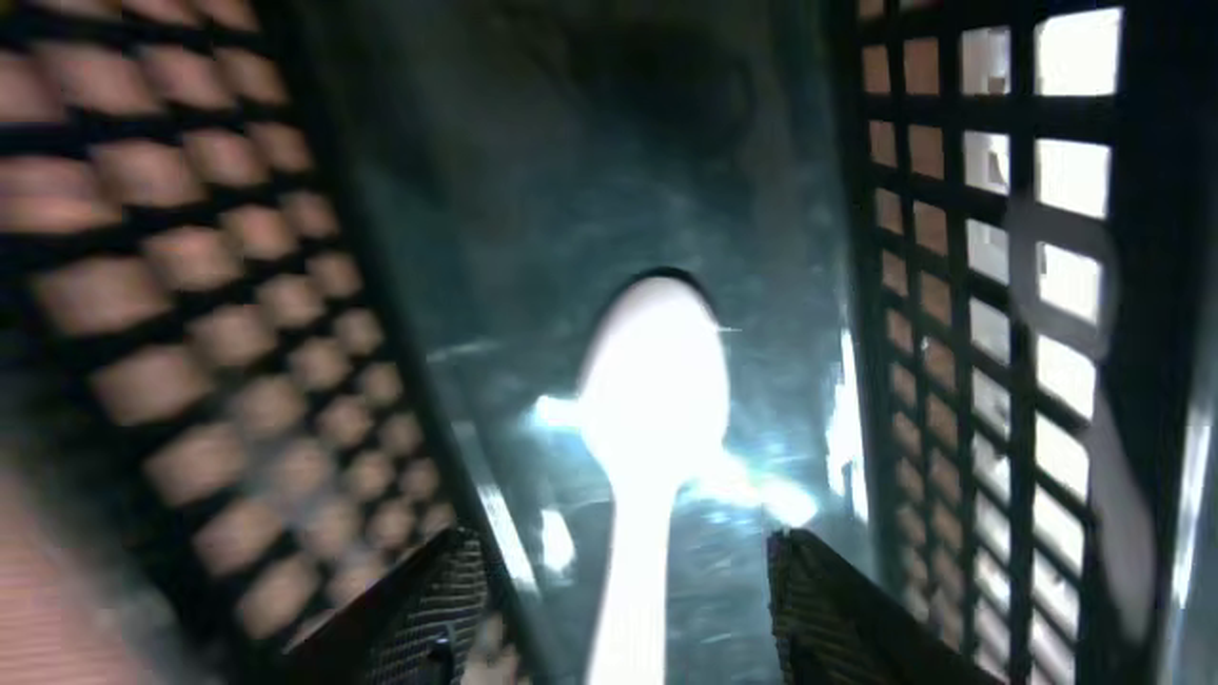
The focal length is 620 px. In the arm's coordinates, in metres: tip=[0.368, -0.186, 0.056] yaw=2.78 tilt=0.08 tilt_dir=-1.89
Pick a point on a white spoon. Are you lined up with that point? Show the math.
White spoon: pixel (653, 383)
Spot straight below the gripper: (611, 392)
Gap right in the picture ≈ 0.010 m
Gap up in the picture ≈ 0.003 m
Picture right, in the arm's axes = (cos(yaw), sin(yaw)) = (cos(2.78), sin(2.78)) = (-0.935, 0.354)
Picture up, in the arm's axes = (-sin(yaw), cos(yaw)) = (-0.354, -0.935)
Move = gap right * picture right + gap up * picture up = 0.010 * (-0.935, 0.354) + 0.003 * (-0.354, -0.935) = (-0.010, 0.001) m
Target = tip + move = (0.368, -0.186) + (-0.010, 0.001) = (0.358, -0.185) m
Distance to move = sqrt((-0.010)^2 + 0.001^2) = 0.010 m
Lined up (within 0.02 m)? 0.010 < 0.02, so yes
